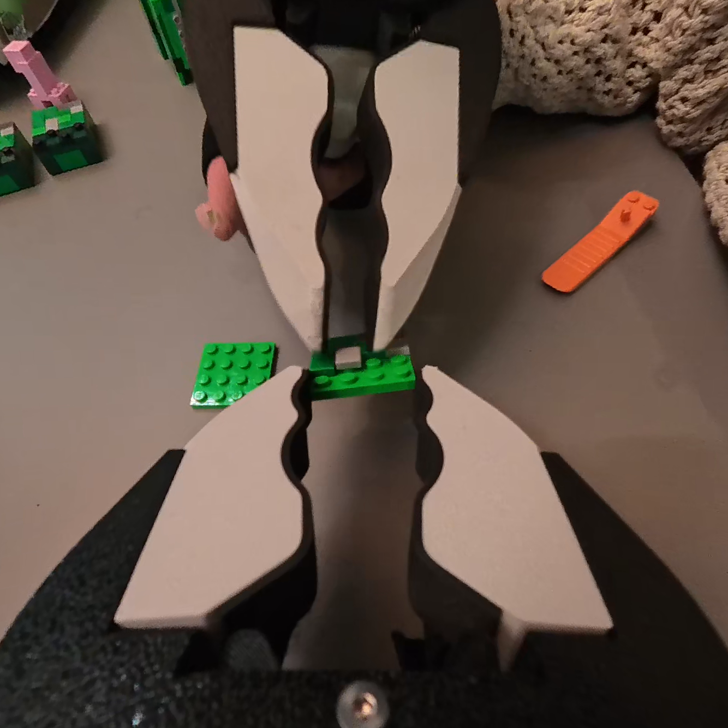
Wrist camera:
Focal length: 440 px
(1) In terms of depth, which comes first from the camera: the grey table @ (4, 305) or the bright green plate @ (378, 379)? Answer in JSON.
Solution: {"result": "bright green plate"}
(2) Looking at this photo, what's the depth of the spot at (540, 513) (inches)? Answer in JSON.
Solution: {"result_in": 3.1}
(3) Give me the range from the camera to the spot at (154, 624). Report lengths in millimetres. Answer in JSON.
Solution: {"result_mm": 58}
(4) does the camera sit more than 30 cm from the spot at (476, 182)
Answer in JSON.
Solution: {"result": false}
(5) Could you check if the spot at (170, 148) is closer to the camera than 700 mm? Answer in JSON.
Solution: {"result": true}
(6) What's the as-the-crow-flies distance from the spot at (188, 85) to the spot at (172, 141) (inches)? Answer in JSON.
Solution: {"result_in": 2.7}
